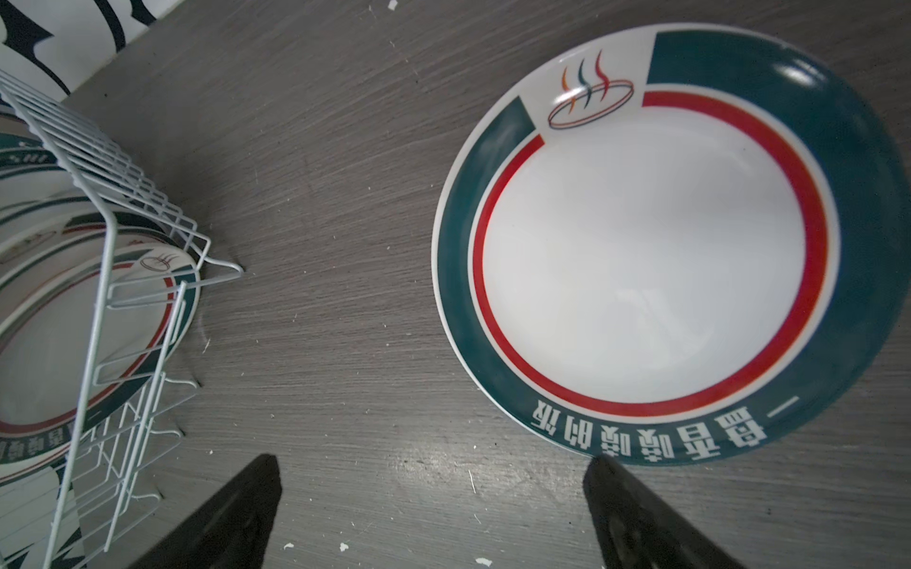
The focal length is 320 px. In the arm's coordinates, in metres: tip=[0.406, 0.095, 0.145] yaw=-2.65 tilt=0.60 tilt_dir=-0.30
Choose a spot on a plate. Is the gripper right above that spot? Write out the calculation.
Plate: pixel (672, 253)
Going straight down, the gripper lands at: (519, 369)
Error right in the image ≈ 0.072 m
Error up in the image ≈ 0.063 m
Image right, in the arm's axes = (cos(yaw), sin(yaw)) = (cos(-2.65), sin(-2.65)) = (-0.882, -0.472)
Image up, in the arm's axes = (-sin(yaw), cos(yaw)) = (0.472, -0.882)
Move = error right × image right + error up × image up = 0.072 × (-0.882, -0.472) + 0.063 × (0.472, -0.882) = (-0.034, -0.090) m
Target = tip + move = (0.406, 0.095) + (-0.034, -0.090) = (0.372, 0.005) m
Length of the move = √((-0.034)² + (-0.090)²) = 0.096 m
Lined up (within 0.02 m)? 0.096 ≥ 0.02, so no
